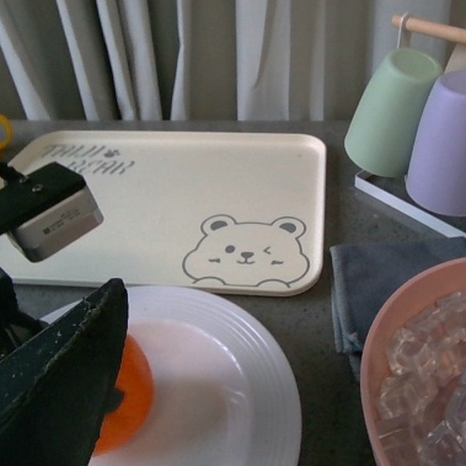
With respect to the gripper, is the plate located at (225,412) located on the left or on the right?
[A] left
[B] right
A

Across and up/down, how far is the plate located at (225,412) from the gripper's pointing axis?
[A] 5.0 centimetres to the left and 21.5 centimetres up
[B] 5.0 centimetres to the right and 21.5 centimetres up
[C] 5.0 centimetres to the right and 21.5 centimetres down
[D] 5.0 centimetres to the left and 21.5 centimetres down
D

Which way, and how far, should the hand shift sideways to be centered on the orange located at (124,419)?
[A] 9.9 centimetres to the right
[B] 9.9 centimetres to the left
B

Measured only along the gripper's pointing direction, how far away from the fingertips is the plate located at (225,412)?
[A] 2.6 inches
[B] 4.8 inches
B

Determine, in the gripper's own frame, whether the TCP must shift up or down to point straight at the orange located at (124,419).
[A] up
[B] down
B

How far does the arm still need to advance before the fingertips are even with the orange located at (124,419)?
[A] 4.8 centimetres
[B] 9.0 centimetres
B

